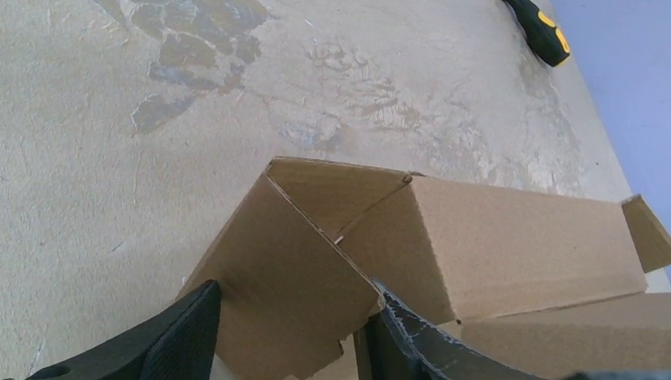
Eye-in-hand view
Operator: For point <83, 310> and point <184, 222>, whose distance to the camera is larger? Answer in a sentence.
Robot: Between point <83, 310> and point <184, 222>, the object deeper in the scene is point <184, 222>.
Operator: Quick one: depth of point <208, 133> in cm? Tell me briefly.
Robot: The photo places point <208, 133> at a depth of 20.5 cm.
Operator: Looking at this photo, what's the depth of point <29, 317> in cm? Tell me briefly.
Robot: Measured from the camera, point <29, 317> is 13.8 cm away.
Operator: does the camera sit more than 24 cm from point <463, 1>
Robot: yes
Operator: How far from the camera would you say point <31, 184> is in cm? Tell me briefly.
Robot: Point <31, 184> sits 15.2 cm from the camera.
